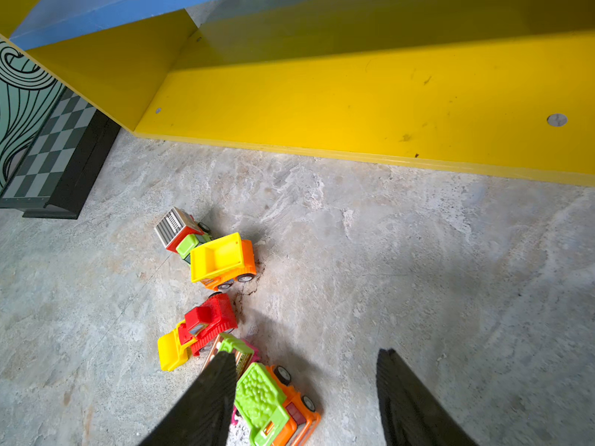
Relative to my fingertips, how far to the side is the vehicle @ column 224, row 259, in centimeters? A rough figure will do. That's 6 centimeters to the left.
Approach-axis distance from fingertips to the vehicle @ column 224, row 259, please. In centimeters, please. A rough figure will do. 10 centimeters more.
